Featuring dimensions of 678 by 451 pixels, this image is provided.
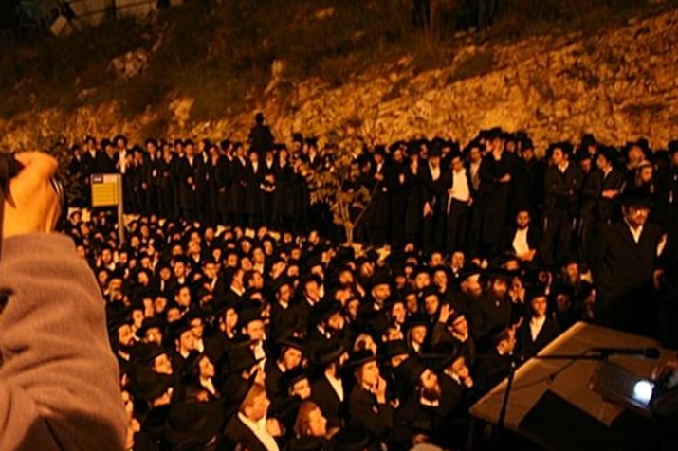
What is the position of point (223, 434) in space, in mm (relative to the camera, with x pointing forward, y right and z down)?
(5389, -1096, 1986)

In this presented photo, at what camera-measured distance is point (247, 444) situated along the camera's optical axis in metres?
5.38

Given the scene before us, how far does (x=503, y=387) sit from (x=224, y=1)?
84.0 ft

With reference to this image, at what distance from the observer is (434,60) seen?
19.0 metres

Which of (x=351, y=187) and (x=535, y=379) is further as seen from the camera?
(x=351, y=187)

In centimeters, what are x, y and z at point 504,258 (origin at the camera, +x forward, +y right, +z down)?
(1092, 286, 60)

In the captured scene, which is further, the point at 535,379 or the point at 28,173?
the point at 535,379

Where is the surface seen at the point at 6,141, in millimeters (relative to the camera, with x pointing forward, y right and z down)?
(27829, -16573, -4248)

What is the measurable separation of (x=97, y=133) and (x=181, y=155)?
10908mm

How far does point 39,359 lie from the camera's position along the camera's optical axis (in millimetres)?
861

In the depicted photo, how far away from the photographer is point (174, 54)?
26460 millimetres

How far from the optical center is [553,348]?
772 centimetres

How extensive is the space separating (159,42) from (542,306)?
24.4 metres

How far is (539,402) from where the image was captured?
374 centimetres

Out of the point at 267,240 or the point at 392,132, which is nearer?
the point at 267,240

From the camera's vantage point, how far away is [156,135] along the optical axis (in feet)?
77.3

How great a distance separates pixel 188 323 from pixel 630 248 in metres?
6.35

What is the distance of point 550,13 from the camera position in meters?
18.3

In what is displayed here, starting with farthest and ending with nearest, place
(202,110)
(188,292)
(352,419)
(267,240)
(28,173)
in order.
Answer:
(202,110) → (267,240) → (188,292) → (352,419) → (28,173)

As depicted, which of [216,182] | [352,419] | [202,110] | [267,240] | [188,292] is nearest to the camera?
[352,419]

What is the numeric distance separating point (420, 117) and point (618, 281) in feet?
32.5

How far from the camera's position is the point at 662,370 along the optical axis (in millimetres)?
5435

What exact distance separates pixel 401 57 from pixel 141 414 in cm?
1620
